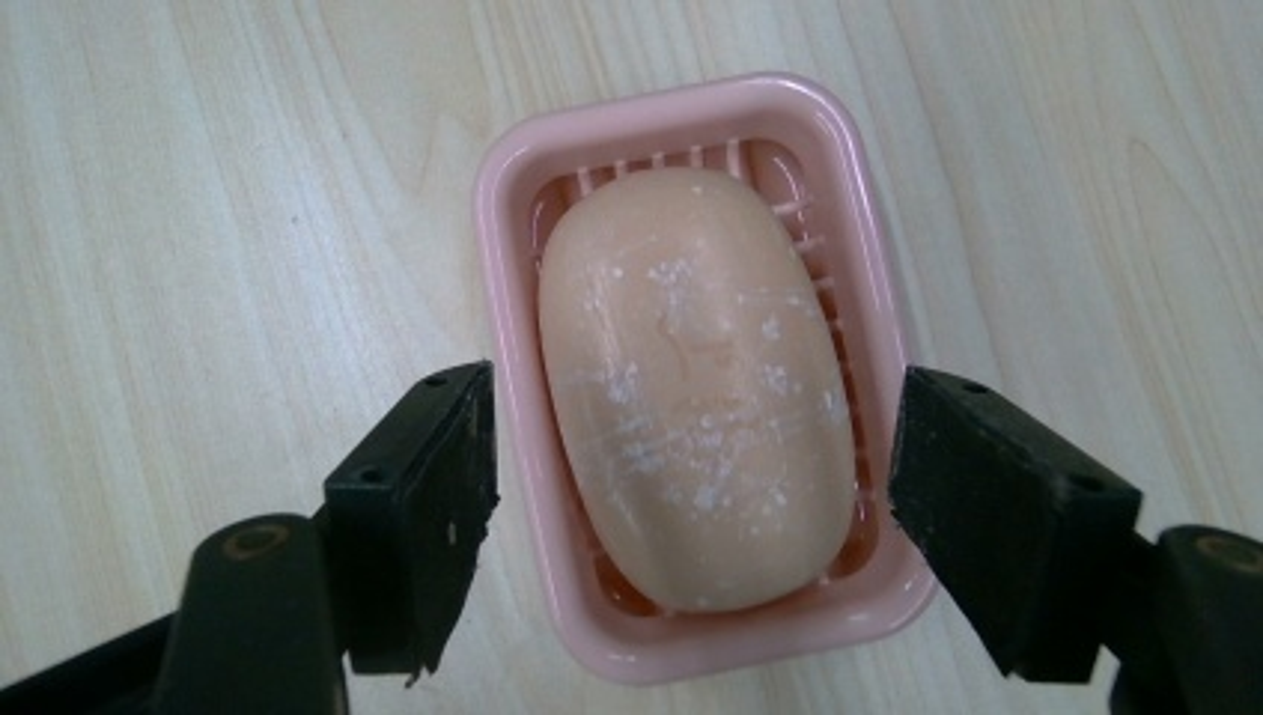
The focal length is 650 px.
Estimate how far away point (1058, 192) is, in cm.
17.1
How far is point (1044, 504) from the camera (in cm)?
6.4
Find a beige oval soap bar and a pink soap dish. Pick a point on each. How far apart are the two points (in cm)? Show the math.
Beige oval soap bar: pixel (695, 379), depth ~ 12.5 cm
Pink soap dish: pixel (761, 126), depth ~ 14.1 cm
Gap in the image plane ~ 5.7 cm
Depth gap = 14.1 - 12.5 = 1.6 cm
Distance = sqrt(gap in the image plane**2 + depth gap**2) = sqrt(5.7**2 + 1.6**2) = 5.9 cm
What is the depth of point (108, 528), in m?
0.17
